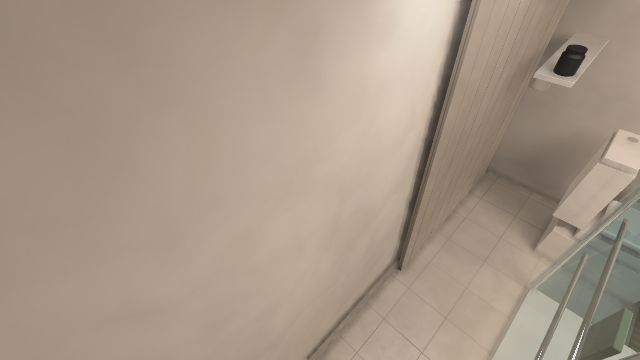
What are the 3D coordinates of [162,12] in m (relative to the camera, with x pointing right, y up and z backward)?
(-0.218, 0.232, -0.401)

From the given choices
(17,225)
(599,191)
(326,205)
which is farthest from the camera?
(599,191)

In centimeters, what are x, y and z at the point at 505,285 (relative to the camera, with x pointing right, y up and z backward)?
(138.8, -79.0, -216.7)

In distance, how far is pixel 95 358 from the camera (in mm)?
621

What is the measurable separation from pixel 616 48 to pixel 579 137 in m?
0.66

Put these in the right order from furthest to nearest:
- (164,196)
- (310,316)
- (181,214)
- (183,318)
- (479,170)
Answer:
(479,170) → (310,316) → (183,318) → (181,214) → (164,196)

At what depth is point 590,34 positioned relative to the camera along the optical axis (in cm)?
183.2

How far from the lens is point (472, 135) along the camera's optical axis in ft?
5.75

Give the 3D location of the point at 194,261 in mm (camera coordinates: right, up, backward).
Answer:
(-299, -194, -690)

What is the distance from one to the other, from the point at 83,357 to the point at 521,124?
304.7 centimetres

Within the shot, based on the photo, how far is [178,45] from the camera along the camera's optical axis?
436 mm

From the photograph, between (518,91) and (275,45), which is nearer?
(275,45)

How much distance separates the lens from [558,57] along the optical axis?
1654mm

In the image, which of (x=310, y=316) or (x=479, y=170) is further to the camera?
(x=479, y=170)

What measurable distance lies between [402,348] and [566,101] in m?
2.17

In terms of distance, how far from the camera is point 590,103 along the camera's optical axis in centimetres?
208.3

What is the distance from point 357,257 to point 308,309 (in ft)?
1.21

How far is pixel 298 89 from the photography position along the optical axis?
654mm

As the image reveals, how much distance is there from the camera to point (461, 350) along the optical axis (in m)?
1.90

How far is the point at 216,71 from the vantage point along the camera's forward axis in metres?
0.50

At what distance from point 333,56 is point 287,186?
354mm

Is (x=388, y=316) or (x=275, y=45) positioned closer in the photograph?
(x=275, y=45)

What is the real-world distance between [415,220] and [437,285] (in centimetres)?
74.5
